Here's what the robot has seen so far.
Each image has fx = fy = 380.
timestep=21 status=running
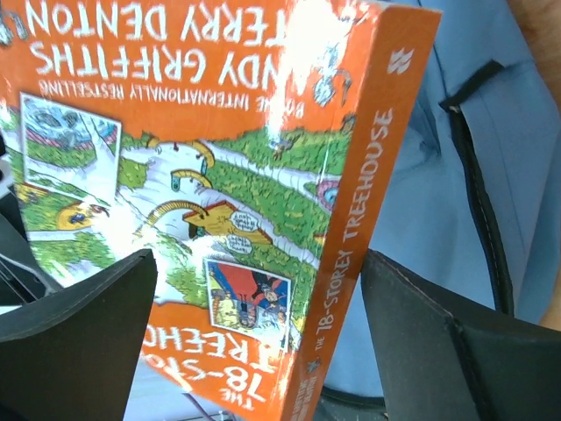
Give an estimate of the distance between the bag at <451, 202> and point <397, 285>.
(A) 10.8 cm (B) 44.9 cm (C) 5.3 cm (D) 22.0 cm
(D) 22.0 cm

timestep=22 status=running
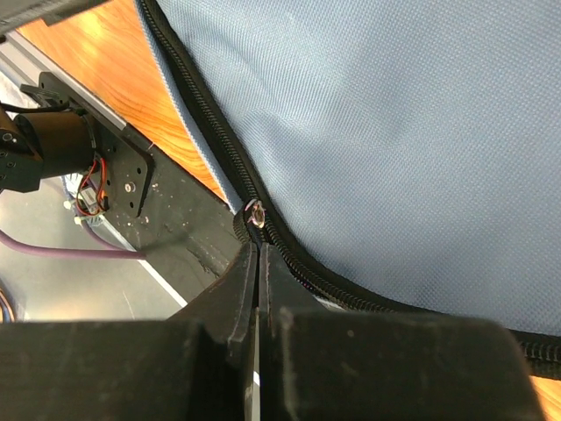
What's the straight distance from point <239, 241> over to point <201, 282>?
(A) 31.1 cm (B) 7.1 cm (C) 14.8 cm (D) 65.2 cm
(B) 7.1 cm

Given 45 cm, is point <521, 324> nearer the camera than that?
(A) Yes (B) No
(A) Yes

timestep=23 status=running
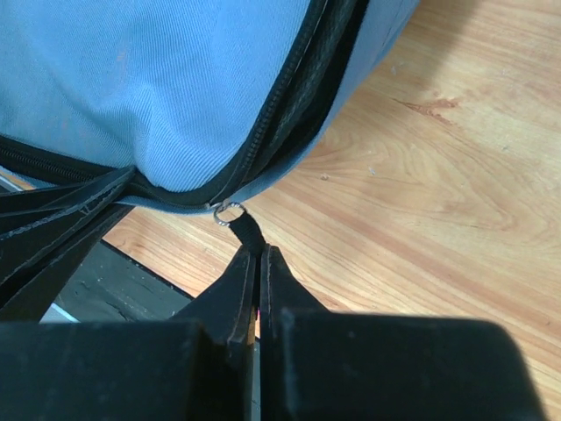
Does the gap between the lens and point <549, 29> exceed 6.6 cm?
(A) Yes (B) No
(A) Yes

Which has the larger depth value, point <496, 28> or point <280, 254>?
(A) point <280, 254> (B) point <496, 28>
(B) point <496, 28>

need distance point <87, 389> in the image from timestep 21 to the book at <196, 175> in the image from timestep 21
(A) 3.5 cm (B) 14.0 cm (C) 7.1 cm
(C) 7.1 cm

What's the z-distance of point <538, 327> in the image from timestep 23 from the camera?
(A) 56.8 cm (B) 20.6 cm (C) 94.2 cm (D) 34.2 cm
(B) 20.6 cm

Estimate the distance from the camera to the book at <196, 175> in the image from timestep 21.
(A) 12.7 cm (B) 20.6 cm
(A) 12.7 cm

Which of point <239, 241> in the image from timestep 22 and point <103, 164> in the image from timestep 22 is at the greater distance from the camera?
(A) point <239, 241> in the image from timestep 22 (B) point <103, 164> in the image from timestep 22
(B) point <103, 164> in the image from timestep 22

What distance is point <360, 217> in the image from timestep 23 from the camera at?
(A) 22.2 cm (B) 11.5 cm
(A) 22.2 cm

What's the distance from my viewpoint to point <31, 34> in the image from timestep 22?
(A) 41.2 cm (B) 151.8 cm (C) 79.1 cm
(A) 41.2 cm

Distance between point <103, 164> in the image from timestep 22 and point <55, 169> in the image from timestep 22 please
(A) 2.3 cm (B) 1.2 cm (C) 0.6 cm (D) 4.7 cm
(D) 4.7 cm

